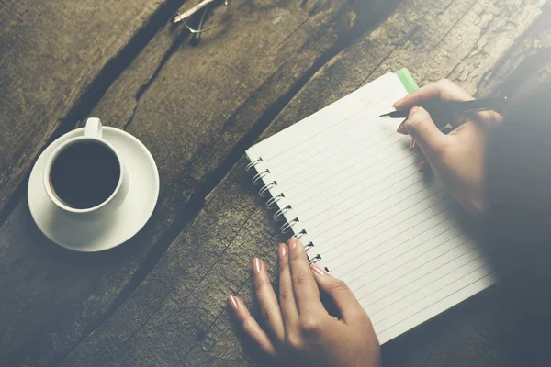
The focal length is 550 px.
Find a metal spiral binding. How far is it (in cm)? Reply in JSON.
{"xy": [281, 208], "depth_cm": 54.4}
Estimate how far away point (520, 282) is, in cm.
54.3
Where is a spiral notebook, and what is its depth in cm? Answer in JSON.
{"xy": [370, 208], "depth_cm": 54.4}
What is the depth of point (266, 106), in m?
0.56
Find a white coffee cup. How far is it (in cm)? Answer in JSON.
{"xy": [114, 194], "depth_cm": 47.2}
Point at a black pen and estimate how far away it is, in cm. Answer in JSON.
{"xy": [451, 107], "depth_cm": 53.8}
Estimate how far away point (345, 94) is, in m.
0.56
